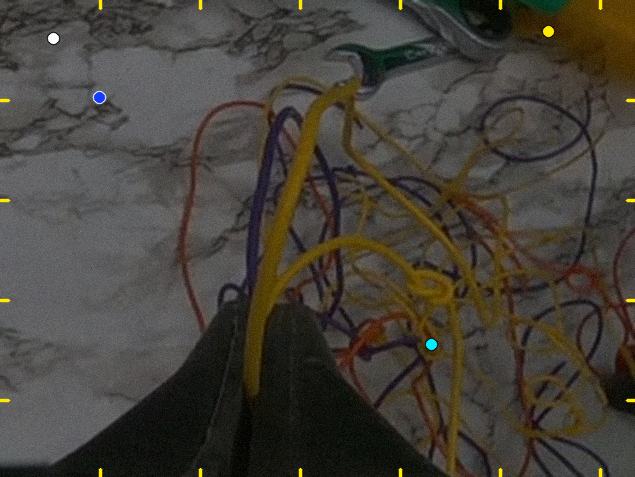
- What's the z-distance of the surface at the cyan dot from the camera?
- about 333 mm
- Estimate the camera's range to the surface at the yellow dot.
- about 424 mm
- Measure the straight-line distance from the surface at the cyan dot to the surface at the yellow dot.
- about 183 mm
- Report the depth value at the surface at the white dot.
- about 310 mm
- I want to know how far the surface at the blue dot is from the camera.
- about 311 mm
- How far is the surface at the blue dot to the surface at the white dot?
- about 28 mm
